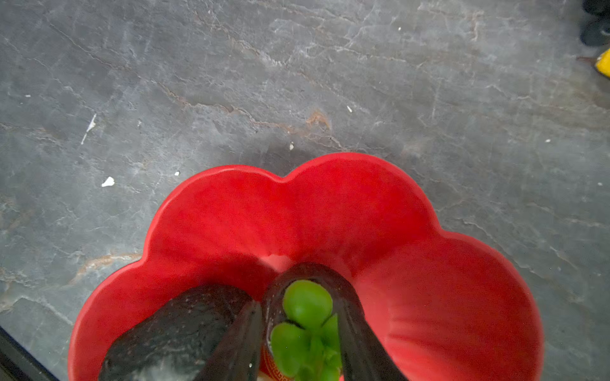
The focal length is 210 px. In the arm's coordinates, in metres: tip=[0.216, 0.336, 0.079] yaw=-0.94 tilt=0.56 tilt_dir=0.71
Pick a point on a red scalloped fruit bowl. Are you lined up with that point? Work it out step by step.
Red scalloped fruit bowl: at (346, 215)
Spot straight below the gripper: (296, 301)
Error right in the image ≈ 0.031 m
Error up in the image ≈ 0.038 m
Image right, in the arm's axes = (cos(yaw), sin(yaw)) = (cos(-0.94), sin(-0.94)) = (0.590, -0.808)
Image up, in the arm's axes = (-sin(yaw), cos(yaw)) = (0.808, 0.590)
Move = error right · image right + error up · image up = 0.031 · (0.590, -0.808) + 0.038 · (0.808, 0.590) = (0.049, -0.003) m
Target = tip + move = (0.216, 0.336) + (0.049, -0.003) = (0.265, 0.333) m
Distance to move = √(0.049² + (-0.003)²) = 0.049 m
Lined up (within 0.02 m)? 0.049 ≥ 0.02, so no
